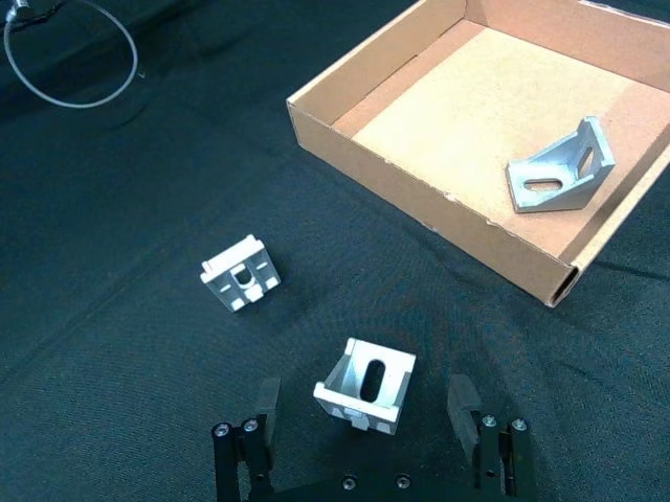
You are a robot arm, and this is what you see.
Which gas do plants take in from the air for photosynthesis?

Carbon dioxide

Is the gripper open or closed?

Open

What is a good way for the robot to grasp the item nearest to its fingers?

Grip it firmly by opposite sides

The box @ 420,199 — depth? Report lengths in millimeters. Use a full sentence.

Relative to the camera, the box @ 420,199 sits at a depth of 237 mm.

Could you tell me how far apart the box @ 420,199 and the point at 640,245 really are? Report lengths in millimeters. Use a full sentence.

The distance of the box @ 420,199 from the point at 640,245 is about 126 mm.

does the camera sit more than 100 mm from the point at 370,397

yes

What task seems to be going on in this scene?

Metal corner brackets seem to be getting picked up and placed in a cardboard box.

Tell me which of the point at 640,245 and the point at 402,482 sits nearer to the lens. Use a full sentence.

Of the two, the point at 640,245 and the point at 402,482, the one nearest the camera is the point at 402,482.

